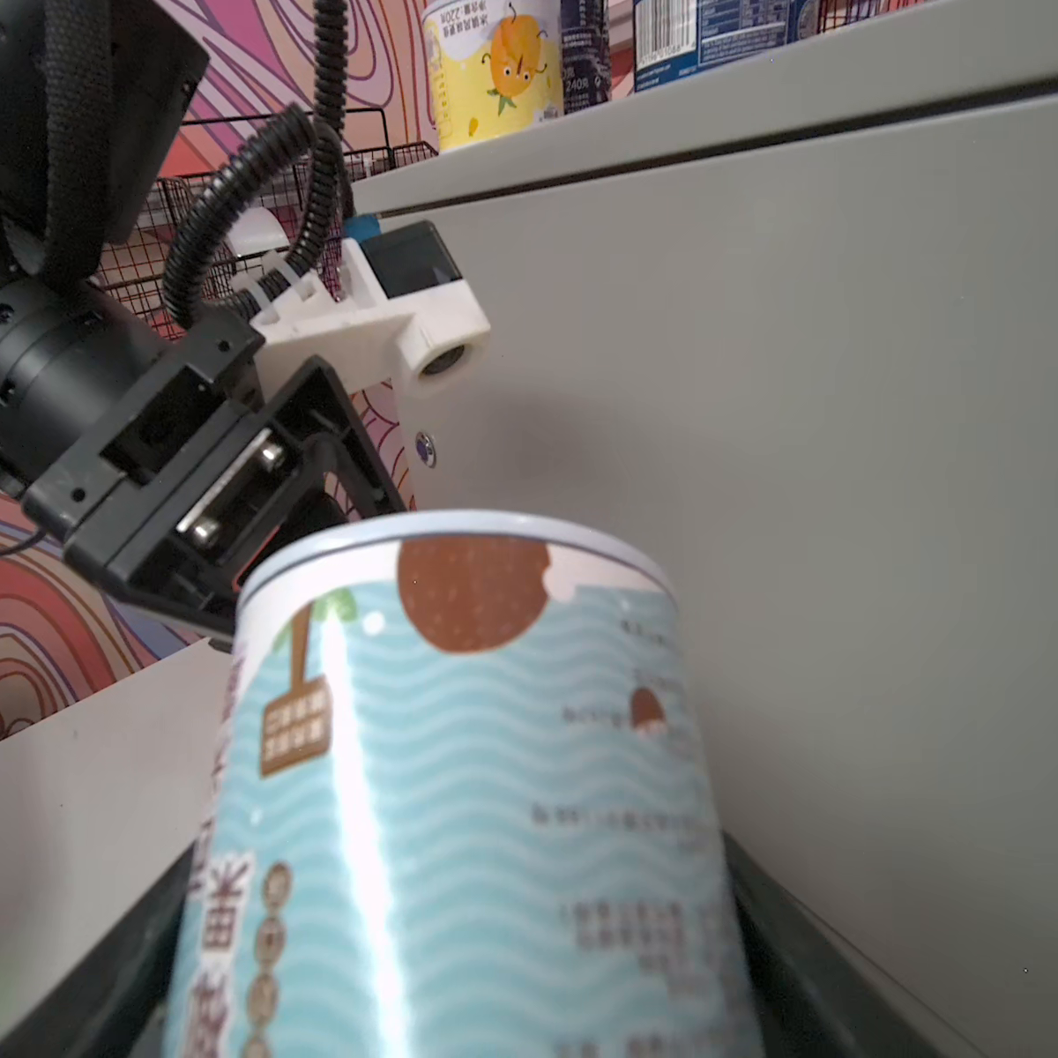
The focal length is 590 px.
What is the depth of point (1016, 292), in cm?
14.7
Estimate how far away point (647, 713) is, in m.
0.072
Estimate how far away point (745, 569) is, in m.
0.247
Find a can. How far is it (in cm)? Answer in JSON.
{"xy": [458, 887], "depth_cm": 5.9}
